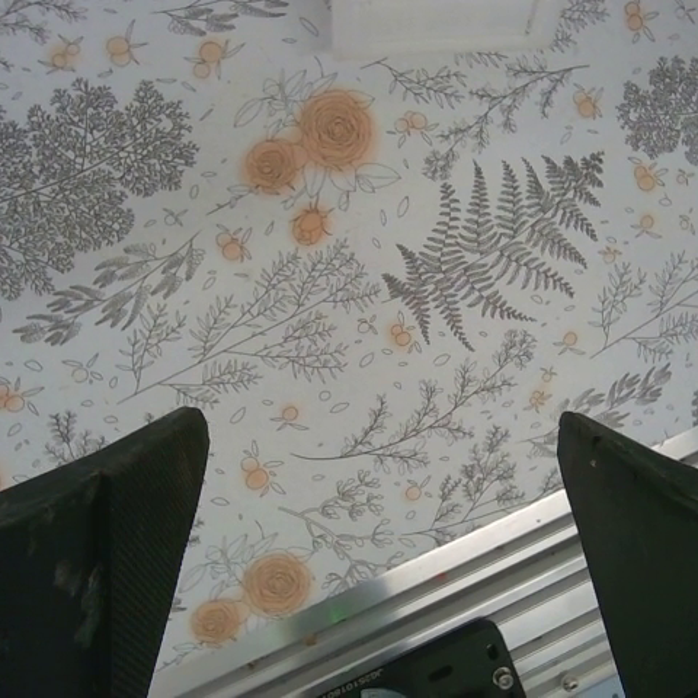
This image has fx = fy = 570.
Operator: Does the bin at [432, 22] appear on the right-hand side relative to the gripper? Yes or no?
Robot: yes
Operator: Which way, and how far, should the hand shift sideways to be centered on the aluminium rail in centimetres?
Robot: right by 9.6 centimeters
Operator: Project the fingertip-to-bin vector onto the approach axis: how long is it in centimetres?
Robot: approx. 22.3 centimeters
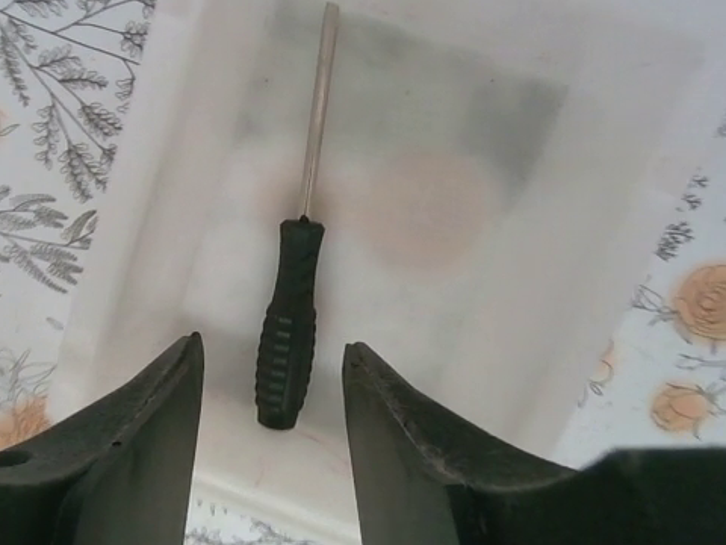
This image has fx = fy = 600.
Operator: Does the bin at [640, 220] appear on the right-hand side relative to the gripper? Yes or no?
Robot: yes
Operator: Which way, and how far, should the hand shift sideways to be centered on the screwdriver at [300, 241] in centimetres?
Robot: right by 0.9 centimeters
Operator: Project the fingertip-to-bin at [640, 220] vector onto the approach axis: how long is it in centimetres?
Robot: approx. 6.1 centimeters
